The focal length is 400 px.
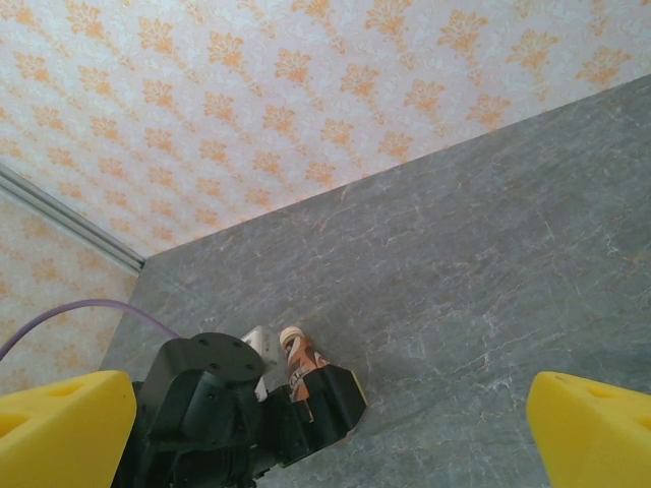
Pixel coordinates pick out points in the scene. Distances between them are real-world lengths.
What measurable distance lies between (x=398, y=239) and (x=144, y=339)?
0.527 meters

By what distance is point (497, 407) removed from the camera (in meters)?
0.377

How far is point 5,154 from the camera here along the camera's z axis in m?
0.752

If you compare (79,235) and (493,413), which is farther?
(79,235)

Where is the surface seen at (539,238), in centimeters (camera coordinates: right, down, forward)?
(24.0, -0.3, 45.2)

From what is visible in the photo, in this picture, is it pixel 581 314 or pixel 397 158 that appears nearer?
pixel 581 314

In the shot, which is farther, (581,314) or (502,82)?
(502,82)

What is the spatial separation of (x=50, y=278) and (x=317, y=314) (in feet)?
2.051

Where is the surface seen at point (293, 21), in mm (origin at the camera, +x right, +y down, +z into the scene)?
(-46, -279, 504)

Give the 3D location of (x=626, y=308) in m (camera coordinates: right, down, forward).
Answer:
(0.277, 0.063, 0.367)

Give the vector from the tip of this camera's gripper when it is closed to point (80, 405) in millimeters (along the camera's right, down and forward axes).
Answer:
(-48, -4, -18)

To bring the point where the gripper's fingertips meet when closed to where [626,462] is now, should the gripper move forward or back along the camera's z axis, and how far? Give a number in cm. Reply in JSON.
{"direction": "back", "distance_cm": 2.9}

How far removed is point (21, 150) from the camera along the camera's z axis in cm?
74.0

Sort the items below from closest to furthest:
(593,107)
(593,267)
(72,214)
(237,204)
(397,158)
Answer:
(593,267) < (593,107) < (397,158) < (237,204) < (72,214)

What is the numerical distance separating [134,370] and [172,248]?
292mm

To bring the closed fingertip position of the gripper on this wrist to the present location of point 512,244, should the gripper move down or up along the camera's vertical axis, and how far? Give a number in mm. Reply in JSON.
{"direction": "up", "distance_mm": 31}

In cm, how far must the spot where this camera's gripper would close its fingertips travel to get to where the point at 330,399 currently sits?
28.3

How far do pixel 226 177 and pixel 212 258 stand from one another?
0.562ft

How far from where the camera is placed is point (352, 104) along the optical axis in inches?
23.06

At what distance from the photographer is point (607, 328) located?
365 mm

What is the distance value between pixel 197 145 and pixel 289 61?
23.5 cm

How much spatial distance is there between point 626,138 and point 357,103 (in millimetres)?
341

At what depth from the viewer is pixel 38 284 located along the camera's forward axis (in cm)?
80.2

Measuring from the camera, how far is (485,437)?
36.8 centimetres

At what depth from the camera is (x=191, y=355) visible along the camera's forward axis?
0.261m

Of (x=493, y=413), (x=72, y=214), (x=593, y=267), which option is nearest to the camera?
(x=493, y=413)

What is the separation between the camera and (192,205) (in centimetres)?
80.9
